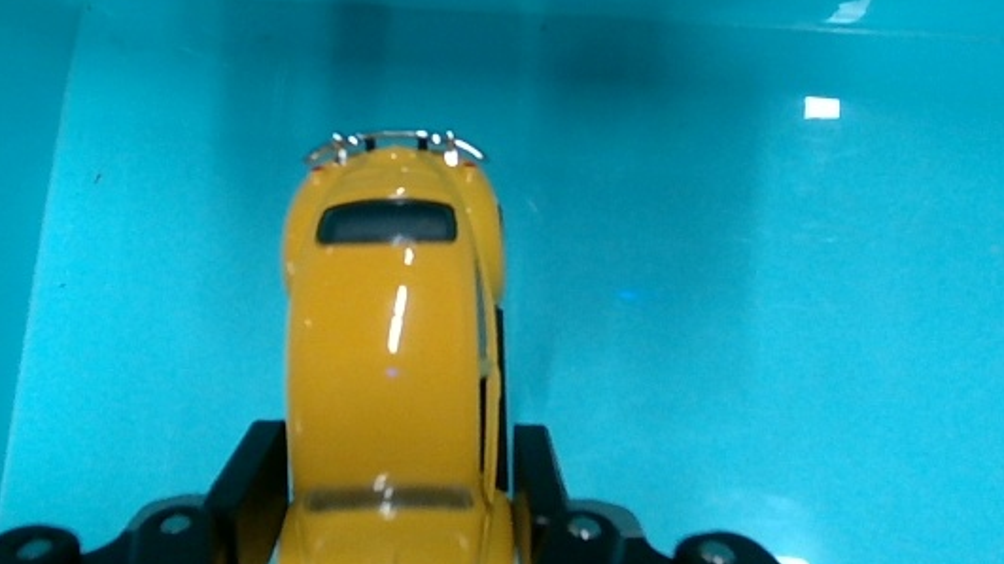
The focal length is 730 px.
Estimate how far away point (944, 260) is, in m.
0.182
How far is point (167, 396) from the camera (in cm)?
21.9
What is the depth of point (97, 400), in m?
0.224
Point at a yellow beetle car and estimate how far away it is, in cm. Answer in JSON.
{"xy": [398, 553], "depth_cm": 12.7}
